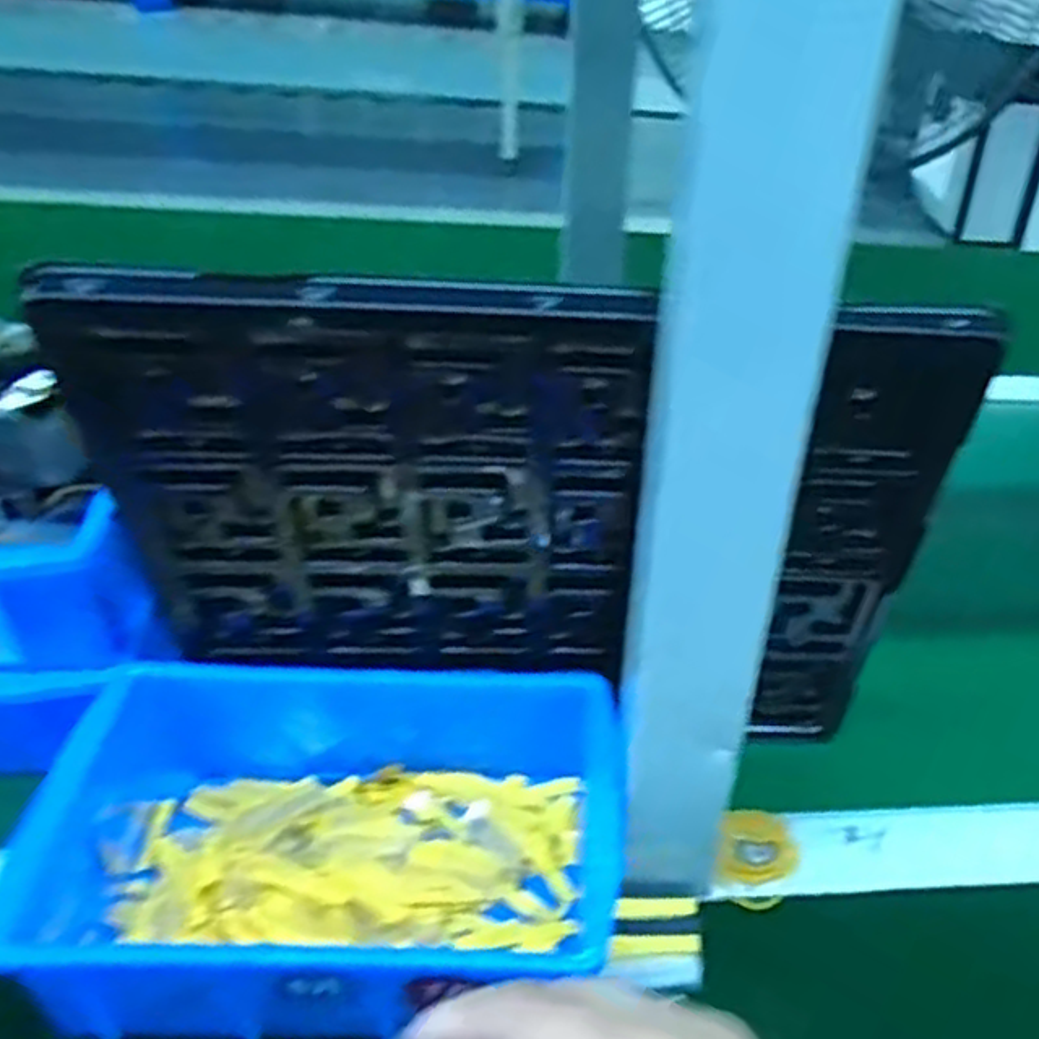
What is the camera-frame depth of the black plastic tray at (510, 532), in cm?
39.5
